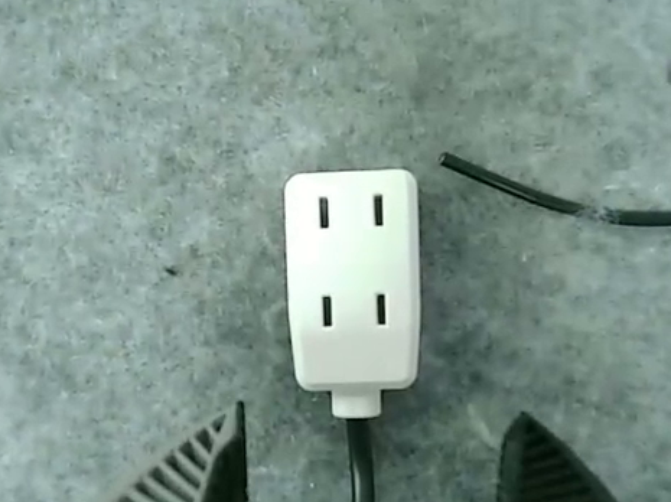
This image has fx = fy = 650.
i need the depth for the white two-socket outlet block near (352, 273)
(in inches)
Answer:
It's 5.7 in away.
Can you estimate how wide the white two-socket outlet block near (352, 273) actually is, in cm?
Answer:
2.9 cm wide.
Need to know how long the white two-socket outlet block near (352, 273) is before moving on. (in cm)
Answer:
I'd put the white two-socket outlet block near (352, 273) at 5.7 cm.
